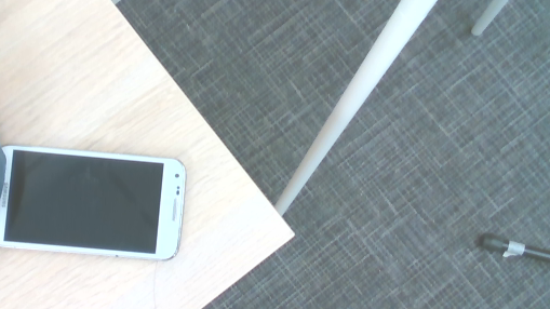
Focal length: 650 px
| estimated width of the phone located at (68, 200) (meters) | 0.067 |
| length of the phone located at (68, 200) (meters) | 0.116 |
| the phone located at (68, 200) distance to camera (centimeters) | 43.0 |
